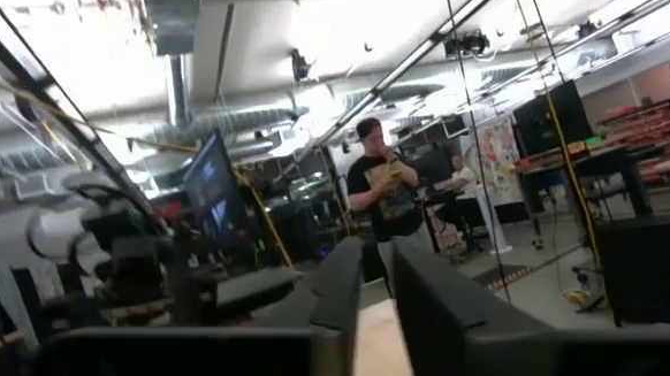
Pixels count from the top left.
range to point 61,81 ... 3.47 m.
farther target (point 77,96, point 576,151) ... Point 77,96.
point 8,138 observed depth ... 3.61 m.
range to point 367,112 ... 5.16 m.
point 496,51 range from camera ... 4.76 m.
